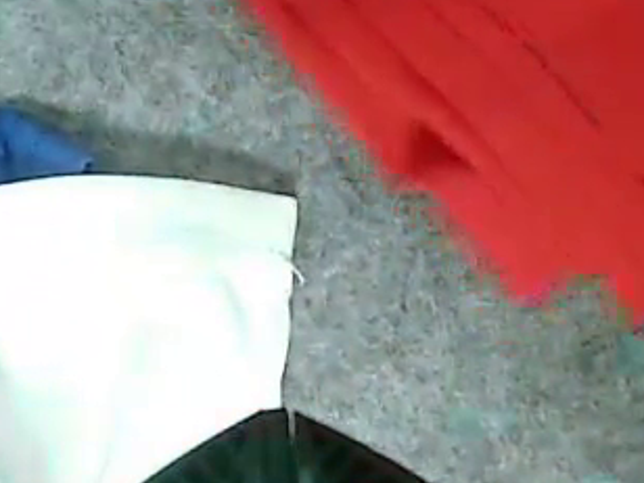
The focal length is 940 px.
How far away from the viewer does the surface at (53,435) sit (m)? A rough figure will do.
0.19

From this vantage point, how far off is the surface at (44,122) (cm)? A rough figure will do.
19

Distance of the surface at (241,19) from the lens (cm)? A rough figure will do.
18

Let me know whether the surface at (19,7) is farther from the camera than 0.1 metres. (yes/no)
Yes

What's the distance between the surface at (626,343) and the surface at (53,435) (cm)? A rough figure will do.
12

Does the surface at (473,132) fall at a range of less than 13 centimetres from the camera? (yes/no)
No

